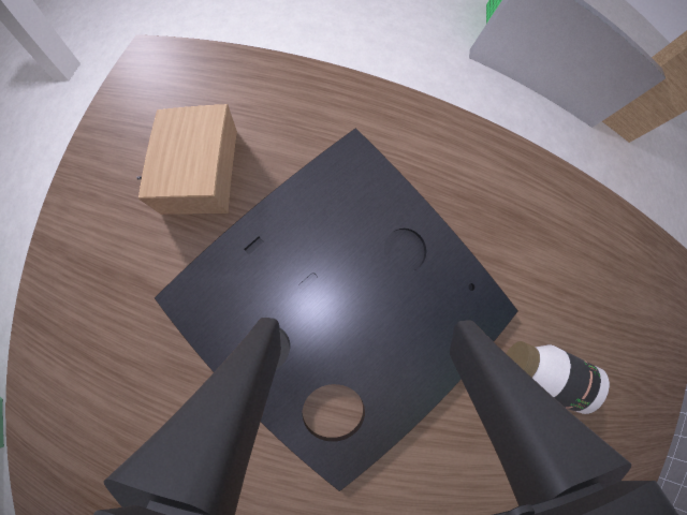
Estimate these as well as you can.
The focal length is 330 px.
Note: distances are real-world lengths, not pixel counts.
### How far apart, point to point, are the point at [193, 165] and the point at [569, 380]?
~12.3 inches

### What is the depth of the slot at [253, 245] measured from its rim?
~0.2 inches

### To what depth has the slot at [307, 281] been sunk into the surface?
~0.2 inches

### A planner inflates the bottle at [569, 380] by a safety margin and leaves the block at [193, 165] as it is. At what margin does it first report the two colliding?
~9.5 inches

